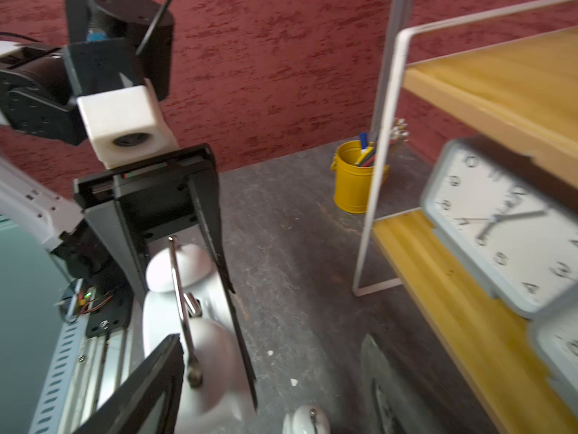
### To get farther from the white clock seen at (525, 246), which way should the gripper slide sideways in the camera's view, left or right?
left

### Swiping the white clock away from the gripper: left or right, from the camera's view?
right

